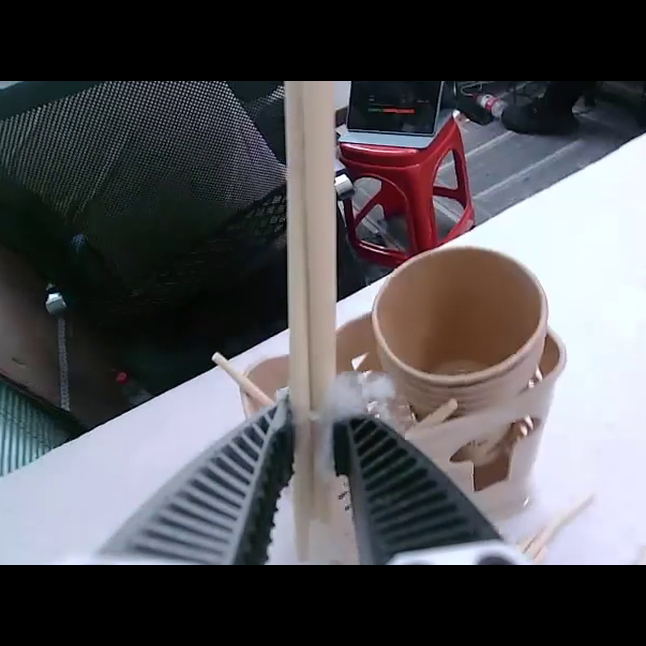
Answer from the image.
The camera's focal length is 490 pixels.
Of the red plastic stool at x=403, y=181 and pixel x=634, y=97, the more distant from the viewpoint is pixel x=634, y=97.
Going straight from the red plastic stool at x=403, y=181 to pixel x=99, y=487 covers 0.959 metres.
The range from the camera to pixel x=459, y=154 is 1.225 metres.
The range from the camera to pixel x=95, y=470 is 0.392 metres.
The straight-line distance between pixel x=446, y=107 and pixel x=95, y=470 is 1.077 metres.
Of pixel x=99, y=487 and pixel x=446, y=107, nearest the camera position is pixel x=99, y=487.
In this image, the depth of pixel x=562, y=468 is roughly 0.312 metres.
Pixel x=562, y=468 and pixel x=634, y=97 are 1.764 metres apart.
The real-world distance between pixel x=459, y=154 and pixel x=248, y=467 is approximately 1.260 metres.
